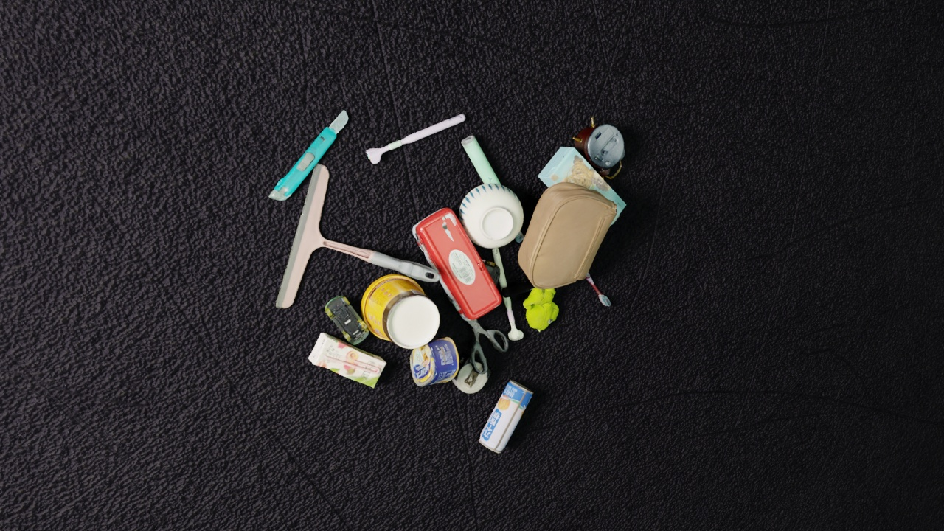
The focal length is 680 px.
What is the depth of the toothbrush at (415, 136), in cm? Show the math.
Edge pixels: (366, 156), (465, 119)
Real size parallel to the image plane ≈ 18.1 cm
Size in the image = √((465 − 366)² + (156 − 119)²) = 106 px
Depth = focal length × real size ÷ size in the image = 680 × 18.1 ÷ 106 = 116.1 cm
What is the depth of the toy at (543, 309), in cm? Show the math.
Edge pixels: (540, 288), (540, 331)
Real size parallel to the image plane ≈ 8.3 cm
Size in the image = 331 − 288 = 43 px
Depth = focal length × real size ÷ size in the image = 680 × 8.3 ÷ 43 = 131.3 cm
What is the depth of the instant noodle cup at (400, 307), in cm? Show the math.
Edge pixels: (361, 313), (439, 313)
Real size parallel to the image plane ≈ 13.4 cm
Size in the image = 439 − 361 = 78 px
Depth = focal length × real size ÷ size in the image = 680 × 13.4 ÷ 78 = 116.8 cm
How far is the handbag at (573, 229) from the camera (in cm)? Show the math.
Edge pixels: (587, 188), (539, 288)
Real size parallel to the image plane ≈ 20.4 cm
Size in the image = √((587 − 539)² + (288 − 188)²) = 111 px
Depth = focal length × real size ÷ size in the image = 680 × 20.4 ÷ 111 = 125.0 cm
